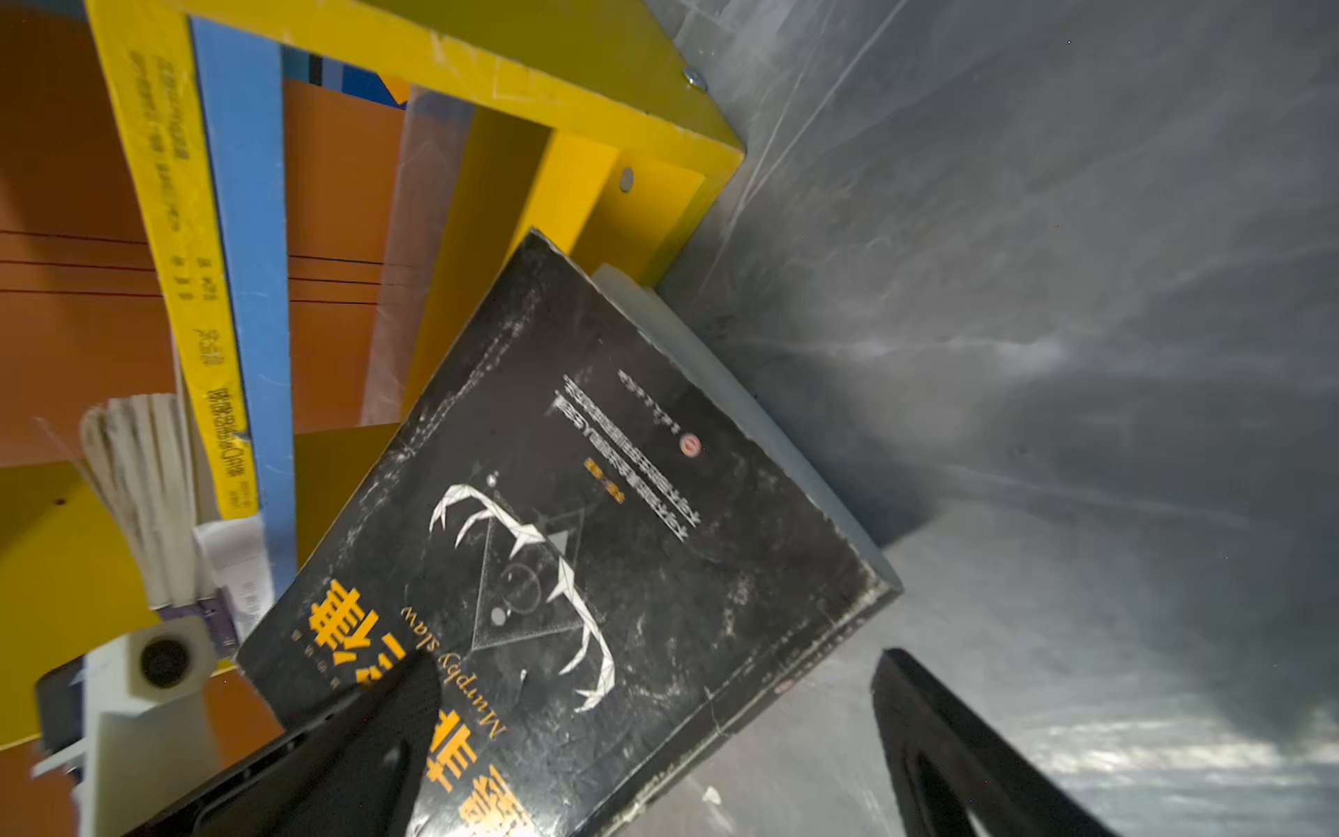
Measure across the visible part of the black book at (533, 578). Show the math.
True span ≈ 14.5 cm
Edge pixels: (397, 432), (701, 757)
Span in pixels = √((701 - 397)² + (757 - 432)²) = 445 px
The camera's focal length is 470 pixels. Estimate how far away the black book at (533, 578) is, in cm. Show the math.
Depth = focal length · true span / span in pixels = 470 · 14.5 / 445 = 15.3 cm
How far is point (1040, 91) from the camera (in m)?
0.11
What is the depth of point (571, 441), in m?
0.15
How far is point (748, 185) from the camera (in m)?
0.17
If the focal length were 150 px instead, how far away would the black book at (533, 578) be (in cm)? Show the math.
Depth = focal length · true span / span in pixels = 150 · 14.5 / 445 = 4.9 cm
